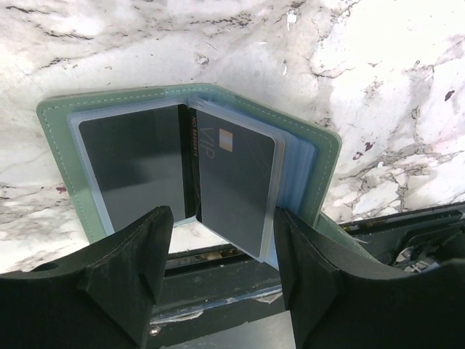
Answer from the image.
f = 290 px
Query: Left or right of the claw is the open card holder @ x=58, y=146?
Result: Left
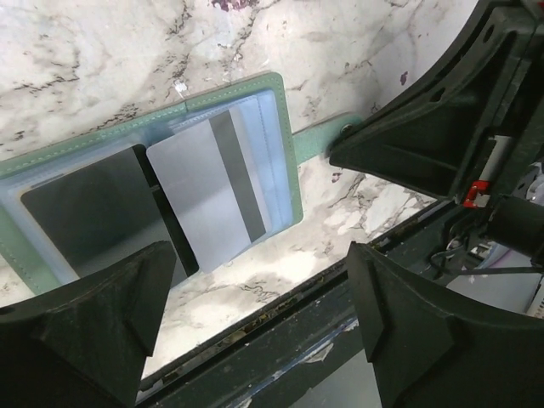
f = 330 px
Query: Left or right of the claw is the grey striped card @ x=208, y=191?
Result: Left
